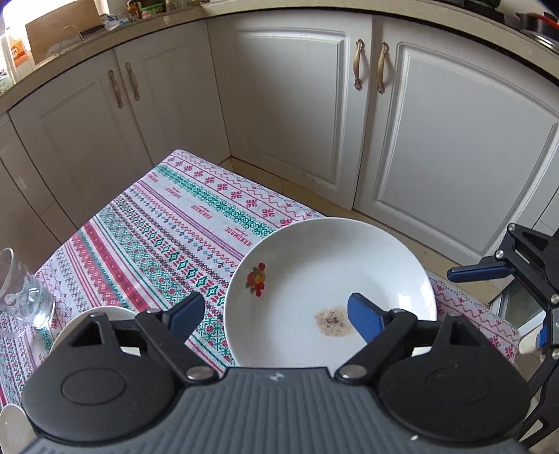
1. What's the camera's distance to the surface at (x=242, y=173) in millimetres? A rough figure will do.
1241
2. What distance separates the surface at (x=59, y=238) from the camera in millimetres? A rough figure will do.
677
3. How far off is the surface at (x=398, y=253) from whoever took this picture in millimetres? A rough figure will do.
231
